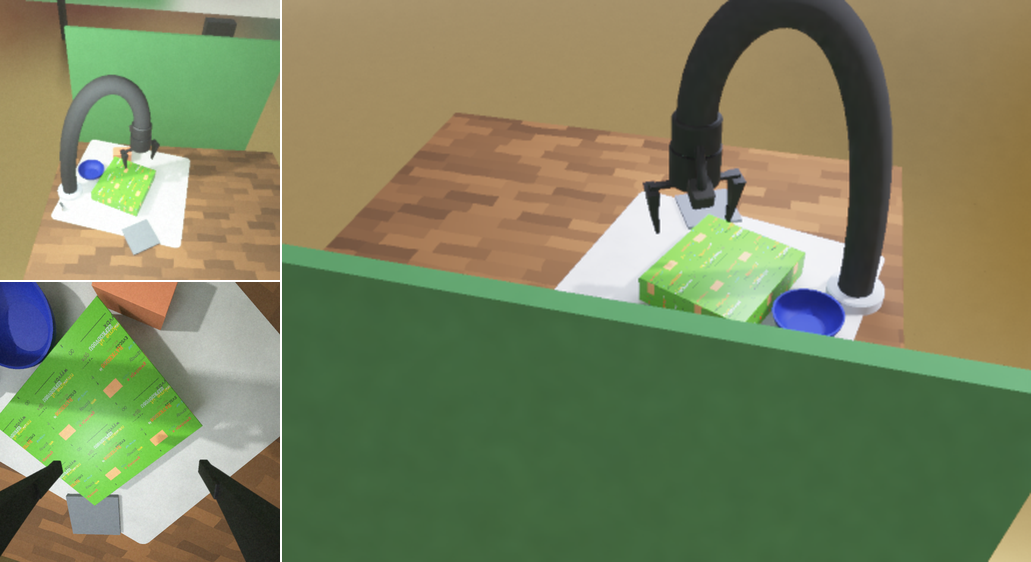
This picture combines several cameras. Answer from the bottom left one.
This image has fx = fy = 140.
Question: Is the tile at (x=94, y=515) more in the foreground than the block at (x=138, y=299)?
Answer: No.

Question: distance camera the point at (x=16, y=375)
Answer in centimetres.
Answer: Around 21.8 cm.

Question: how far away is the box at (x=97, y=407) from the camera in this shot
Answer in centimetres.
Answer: Estimated at 18.1 cm.

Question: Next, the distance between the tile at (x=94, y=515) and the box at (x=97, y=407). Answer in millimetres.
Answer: 238 mm

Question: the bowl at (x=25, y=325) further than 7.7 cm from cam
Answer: Yes.

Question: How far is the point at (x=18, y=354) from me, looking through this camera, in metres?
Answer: Somewhere near 0.200 m.

